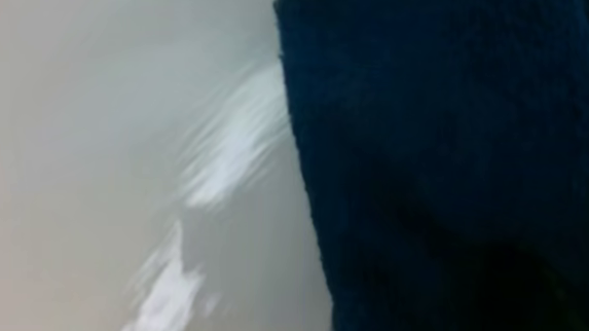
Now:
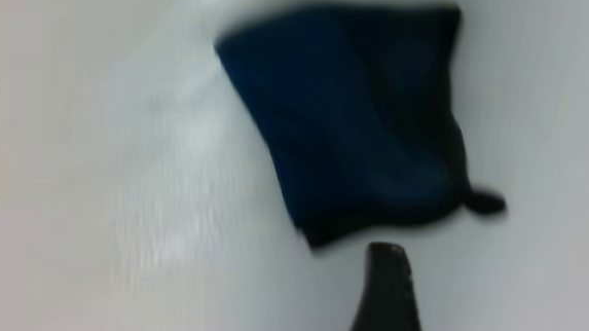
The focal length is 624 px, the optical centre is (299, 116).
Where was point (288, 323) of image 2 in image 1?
out of view
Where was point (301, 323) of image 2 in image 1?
out of view
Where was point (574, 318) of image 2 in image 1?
out of view
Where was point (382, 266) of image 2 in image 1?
on the gripper
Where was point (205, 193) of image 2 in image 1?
out of view
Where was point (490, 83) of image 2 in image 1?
out of view
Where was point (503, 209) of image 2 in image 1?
out of view
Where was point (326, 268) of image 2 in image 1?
out of view
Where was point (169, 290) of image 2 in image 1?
out of view
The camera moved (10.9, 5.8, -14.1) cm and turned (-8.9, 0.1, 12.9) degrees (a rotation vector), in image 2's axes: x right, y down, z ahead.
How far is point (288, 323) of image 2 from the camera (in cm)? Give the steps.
Same point in image 1: out of view, so can't triangulate
Estimated depth: about 33.0 cm
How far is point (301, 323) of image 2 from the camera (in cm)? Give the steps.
Same point in image 1: out of view, so can't triangulate
Estimated depth: about 33.1 cm
